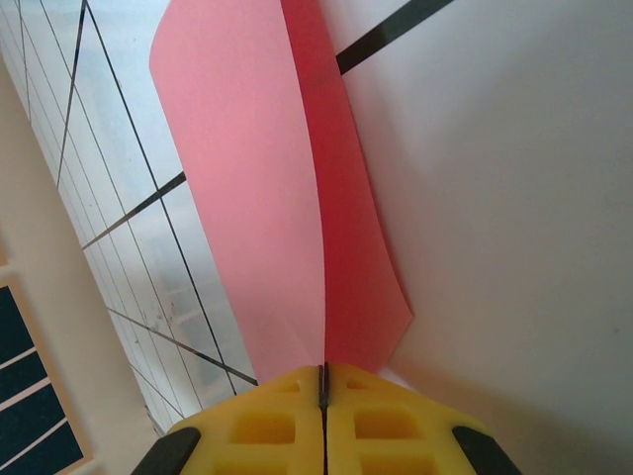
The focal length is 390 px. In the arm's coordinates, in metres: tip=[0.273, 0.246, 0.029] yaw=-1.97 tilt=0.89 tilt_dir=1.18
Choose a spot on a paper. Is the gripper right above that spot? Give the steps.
Paper: at (247, 198)
Where the gripper would land: (371, 355)
Gap right in the image ≈ -0.049 m
Gap up in the image ≈ 0.031 m
Image right, in the arm's axes = (cos(yaw), sin(yaw)) = (cos(-1.97), sin(-1.97)) = (-0.389, -0.921)
Image up, in the arm's axes = (-sin(yaw), cos(yaw)) = (0.921, -0.389)
Move = gap right * image right + gap up * image up = -0.049 * (-0.389, -0.921) + 0.031 * (0.921, -0.389) = (0.048, 0.033) m
Target = tip + move = (0.273, 0.246) + (0.048, 0.033) = (0.321, 0.279) m
Distance to move = sqrt(0.048^2 + 0.033^2) = 0.058 m
Lined up (within 0.02 m)? 0.058 >= 0.02, so no
